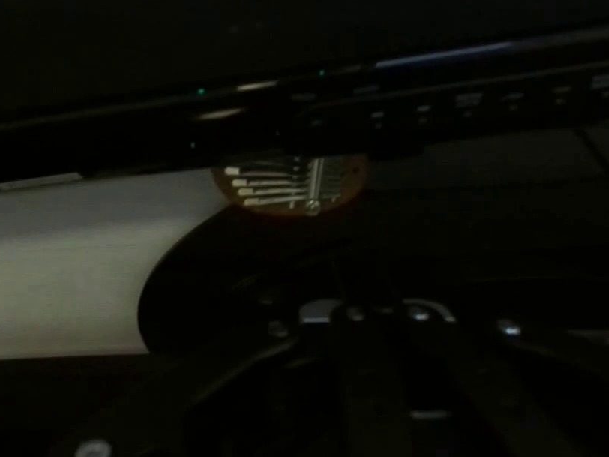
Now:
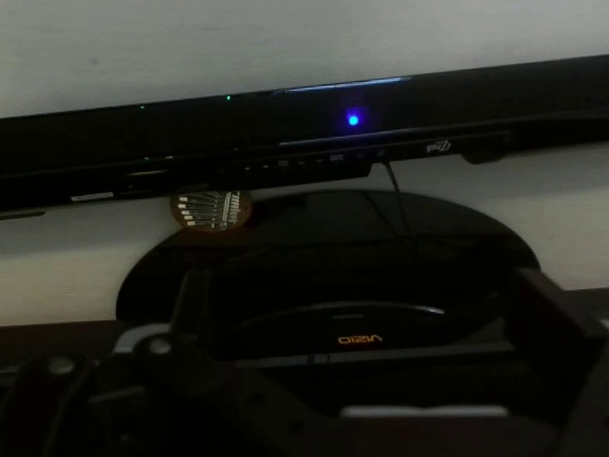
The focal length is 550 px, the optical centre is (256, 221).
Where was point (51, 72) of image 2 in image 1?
out of view
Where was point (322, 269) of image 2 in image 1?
[481, 269]
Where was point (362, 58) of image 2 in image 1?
out of view
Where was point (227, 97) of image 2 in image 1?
out of view
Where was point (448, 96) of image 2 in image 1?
out of view
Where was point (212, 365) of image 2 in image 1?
on the gripper
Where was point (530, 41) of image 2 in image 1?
out of view
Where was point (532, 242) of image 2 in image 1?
out of view
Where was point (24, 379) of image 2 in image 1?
on the gripper
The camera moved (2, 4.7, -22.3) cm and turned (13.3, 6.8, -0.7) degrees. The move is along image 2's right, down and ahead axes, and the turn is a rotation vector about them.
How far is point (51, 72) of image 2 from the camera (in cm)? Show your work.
Match in image 1: out of view, so can't triangulate
Depth ≈ 44.8 cm
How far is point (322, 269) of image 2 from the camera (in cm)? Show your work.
Match in image 1: (481, 269)
Lens distortion: small
Corrected for the turn = (481, 269) rotated by (-13.3, -6.8, 0.7) degrees = (415, 400)
Disparity in y = 400 - 269 = 131 px
Pixels from centre = 400 - 221 = 179 px
Depth = (focal length × move down - pixels from centre × move ahead) / disparity = (550 × 4.7 - 179 × (-22.3)) / 131 = (2585 - (-3991.7)) / 131 = 6576.7 / 131 = 50.2 cm
